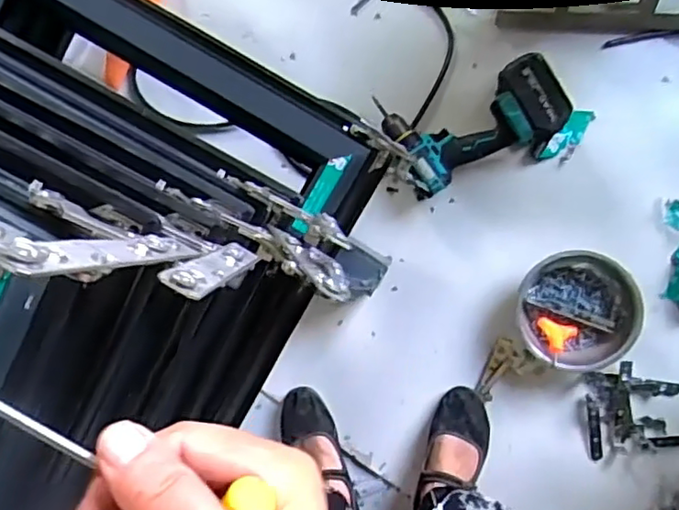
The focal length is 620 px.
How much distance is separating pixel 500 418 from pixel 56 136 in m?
0.921

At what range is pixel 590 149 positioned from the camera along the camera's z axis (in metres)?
0.983

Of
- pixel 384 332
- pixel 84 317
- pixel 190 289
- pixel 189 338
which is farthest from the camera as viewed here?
pixel 384 332

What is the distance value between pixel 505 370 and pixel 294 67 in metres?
0.605

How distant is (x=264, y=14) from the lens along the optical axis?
1.034 m

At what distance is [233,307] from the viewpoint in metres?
0.538

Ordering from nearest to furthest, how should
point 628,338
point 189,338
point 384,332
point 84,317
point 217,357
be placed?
point 84,317 → point 189,338 → point 217,357 → point 628,338 → point 384,332

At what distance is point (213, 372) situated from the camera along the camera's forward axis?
58.5 cm

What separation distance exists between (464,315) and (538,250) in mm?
154

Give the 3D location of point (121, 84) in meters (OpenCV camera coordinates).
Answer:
(-0.371, -0.289, 1.061)

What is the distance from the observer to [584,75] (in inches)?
38.24

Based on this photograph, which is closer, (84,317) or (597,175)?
(84,317)

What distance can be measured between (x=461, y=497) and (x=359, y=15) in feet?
2.518

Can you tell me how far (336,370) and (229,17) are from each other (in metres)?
0.620

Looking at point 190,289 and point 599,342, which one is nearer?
point 190,289

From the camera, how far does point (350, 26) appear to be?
1008 millimetres

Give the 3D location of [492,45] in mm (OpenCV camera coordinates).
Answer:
(237, -326, 970)

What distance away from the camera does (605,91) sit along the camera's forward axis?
0.970 m

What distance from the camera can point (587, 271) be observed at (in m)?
0.995

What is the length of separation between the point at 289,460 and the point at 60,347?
0.178m

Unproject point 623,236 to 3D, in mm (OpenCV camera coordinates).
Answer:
(450, -30, 989)

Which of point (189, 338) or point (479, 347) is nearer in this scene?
point (189, 338)

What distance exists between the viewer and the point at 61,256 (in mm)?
226
